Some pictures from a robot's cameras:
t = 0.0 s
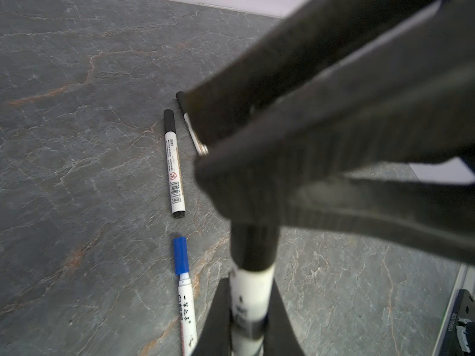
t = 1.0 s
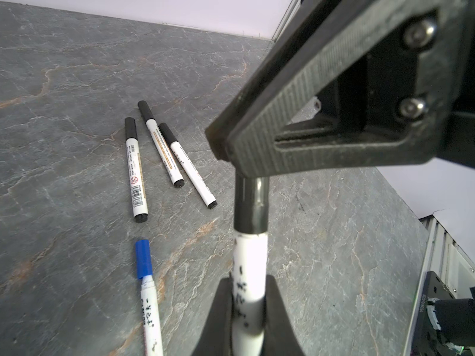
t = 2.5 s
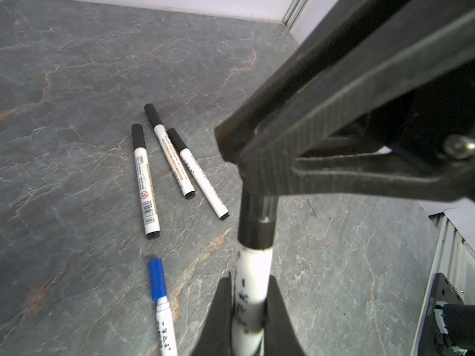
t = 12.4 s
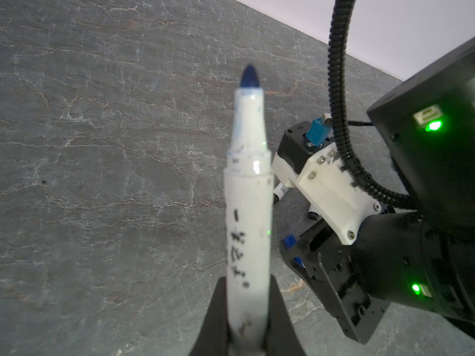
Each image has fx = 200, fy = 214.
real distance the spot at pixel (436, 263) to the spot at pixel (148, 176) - 24.1cm
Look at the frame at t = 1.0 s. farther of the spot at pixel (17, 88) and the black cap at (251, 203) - The spot at pixel (17, 88)
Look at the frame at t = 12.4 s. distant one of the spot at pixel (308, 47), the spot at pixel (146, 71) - The spot at pixel (308, 47)
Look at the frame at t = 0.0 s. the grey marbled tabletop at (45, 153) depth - 20.7cm
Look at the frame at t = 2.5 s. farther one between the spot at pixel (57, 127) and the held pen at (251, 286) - The spot at pixel (57, 127)
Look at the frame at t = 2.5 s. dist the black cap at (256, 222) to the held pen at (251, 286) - 2.2cm
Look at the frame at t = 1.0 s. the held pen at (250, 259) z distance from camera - 7.0cm
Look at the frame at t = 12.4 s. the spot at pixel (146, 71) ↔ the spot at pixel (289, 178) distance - 23.5cm
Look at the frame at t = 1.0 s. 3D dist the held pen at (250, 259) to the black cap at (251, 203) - 1.8cm
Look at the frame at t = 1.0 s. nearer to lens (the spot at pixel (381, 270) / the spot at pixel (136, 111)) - The spot at pixel (136, 111)
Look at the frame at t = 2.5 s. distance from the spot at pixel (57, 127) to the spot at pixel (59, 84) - 6.1cm
